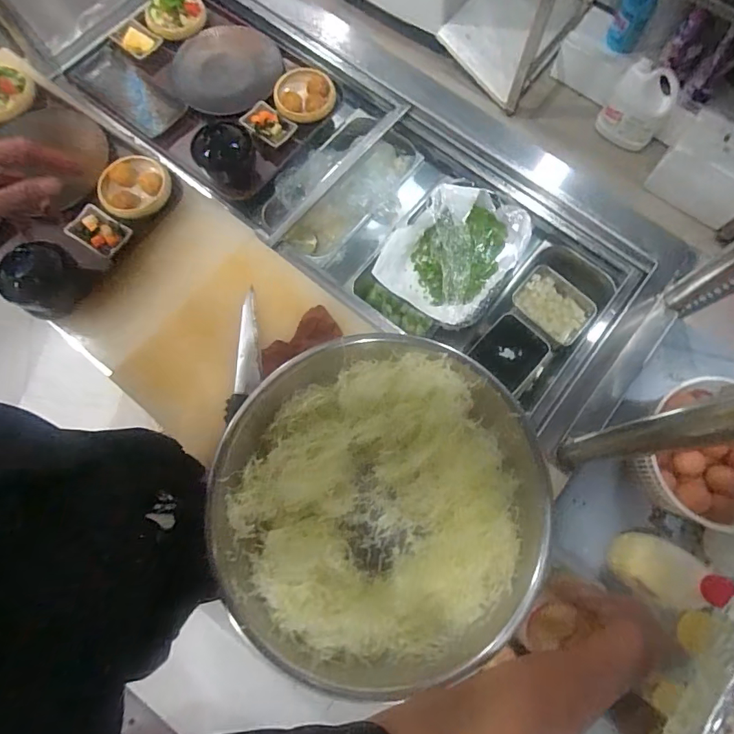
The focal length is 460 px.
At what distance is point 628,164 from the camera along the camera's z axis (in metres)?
1.62

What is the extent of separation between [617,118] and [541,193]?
115.5cm

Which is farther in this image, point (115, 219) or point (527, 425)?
point (115, 219)

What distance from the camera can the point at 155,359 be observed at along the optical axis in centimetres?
71.0

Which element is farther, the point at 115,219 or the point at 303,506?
the point at 115,219

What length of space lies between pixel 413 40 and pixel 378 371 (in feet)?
5.48

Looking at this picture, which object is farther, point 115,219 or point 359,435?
point 115,219

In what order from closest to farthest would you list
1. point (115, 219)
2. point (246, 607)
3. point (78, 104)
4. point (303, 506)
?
1. point (246, 607)
2. point (303, 506)
3. point (115, 219)
4. point (78, 104)

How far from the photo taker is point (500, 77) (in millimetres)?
1710

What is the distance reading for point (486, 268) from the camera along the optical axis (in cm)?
73.5

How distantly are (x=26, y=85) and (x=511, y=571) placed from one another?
1.04 metres

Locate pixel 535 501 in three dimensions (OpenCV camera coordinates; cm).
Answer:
(19.3, 15.3, 52.3)

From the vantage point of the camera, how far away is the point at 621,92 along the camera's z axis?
4.992ft

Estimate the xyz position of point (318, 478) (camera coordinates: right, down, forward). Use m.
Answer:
(-0.056, 0.133, 0.565)

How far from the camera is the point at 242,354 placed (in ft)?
2.28

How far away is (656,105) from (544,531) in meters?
1.64

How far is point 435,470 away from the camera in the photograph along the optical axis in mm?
578

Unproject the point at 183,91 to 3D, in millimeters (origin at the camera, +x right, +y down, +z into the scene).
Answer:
(-326, -493, 832)

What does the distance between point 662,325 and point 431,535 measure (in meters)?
0.49

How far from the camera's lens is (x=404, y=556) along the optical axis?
0.58 meters

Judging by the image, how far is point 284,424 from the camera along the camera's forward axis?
0.57m

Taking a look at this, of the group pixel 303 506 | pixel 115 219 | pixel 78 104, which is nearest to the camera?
pixel 303 506

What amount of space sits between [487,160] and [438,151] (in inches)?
3.67
